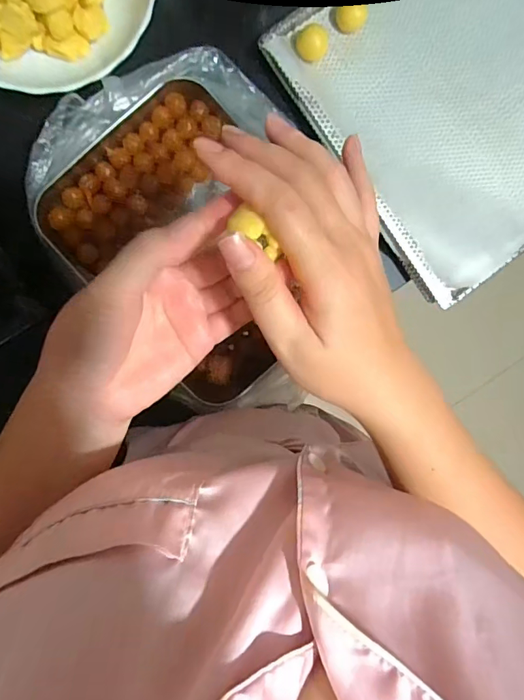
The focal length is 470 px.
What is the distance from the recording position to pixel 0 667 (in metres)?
0.149

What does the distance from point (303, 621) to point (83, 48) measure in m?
0.476

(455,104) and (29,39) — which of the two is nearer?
(29,39)

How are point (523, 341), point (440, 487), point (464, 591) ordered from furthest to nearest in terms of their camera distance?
point (523, 341), point (440, 487), point (464, 591)

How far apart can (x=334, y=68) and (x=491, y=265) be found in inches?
9.60

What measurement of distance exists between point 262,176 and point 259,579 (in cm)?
16.5

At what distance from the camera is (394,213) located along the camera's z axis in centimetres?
45.8

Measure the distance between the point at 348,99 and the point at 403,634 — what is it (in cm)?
44.6

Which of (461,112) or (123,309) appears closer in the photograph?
(123,309)

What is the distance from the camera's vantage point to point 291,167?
0.222m

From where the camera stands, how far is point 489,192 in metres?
0.473

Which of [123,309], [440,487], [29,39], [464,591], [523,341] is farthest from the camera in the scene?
[523,341]

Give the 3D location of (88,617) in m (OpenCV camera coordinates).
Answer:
(-0.061, 0.093, 0.163)

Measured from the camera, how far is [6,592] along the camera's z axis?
0.556 ft

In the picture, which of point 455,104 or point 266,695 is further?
point 455,104

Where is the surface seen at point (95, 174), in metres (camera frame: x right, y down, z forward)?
(-0.150, -0.158, 0.421)

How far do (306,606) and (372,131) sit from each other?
0.430 meters

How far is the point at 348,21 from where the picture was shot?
0.440m

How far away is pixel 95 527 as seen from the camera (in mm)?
189

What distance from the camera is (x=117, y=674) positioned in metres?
0.153

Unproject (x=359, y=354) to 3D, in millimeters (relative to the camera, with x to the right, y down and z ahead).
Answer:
(46, 2, 222)

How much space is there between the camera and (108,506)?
0.660 ft

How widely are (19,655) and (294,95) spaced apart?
1.502 feet
